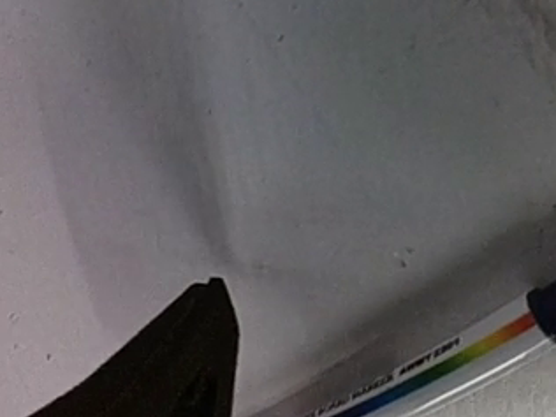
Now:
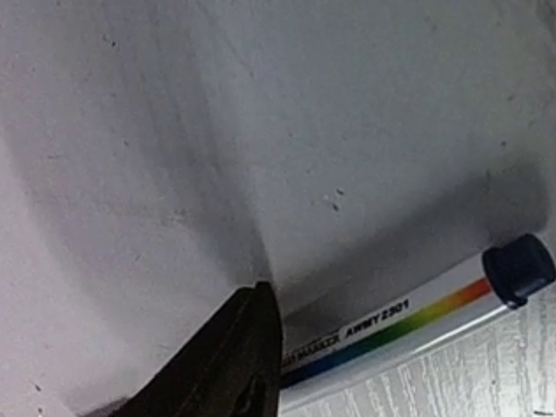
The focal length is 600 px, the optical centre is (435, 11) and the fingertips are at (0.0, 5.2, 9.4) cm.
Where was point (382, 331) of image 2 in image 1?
[434, 368]
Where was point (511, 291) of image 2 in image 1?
[553, 325]
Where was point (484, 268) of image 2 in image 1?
[529, 305]
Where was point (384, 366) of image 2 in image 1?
[434, 403]
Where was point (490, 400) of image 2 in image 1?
out of view
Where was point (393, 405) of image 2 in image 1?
out of view
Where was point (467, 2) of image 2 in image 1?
[526, 82]
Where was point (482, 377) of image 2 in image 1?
out of view
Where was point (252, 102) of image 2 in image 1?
[334, 168]
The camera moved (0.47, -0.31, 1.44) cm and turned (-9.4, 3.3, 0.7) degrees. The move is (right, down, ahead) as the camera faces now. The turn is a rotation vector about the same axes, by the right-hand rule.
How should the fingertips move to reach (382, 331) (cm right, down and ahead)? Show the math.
Match in image 1: (434, 368)
Lens distortion: too large to triangulate
Estimated depth ≈ 9.0 cm
Right of the camera ≈ -0.9 cm
Down from the camera ≈ 5.3 cm
From the fingertips = (right, down, depth) − fingertips = (-0.9, 5.3, 9.0) − (0.0, 5.2, 9.4) = (-0.9, 0.1, -0.4) cm
Would closing now pinch that exact spot? yes
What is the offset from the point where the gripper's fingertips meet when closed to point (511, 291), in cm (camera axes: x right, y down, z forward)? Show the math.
Match in image 1: (553, 325)
Lens distortion: too large to triangulate
Estimated depth ≈ 8.3 cm
Right of the camera ≈ 1.1 cm
Down from the camera ≈ 4.2 cm
From the fingertips = (right, down, depth) − fingertips = (1.1, 4.2, 8.3) − (0.0, 5.2, 9.4) = (1.1, -1.0, -1.1) cm
Would closing now pinch that exact spot? maybe
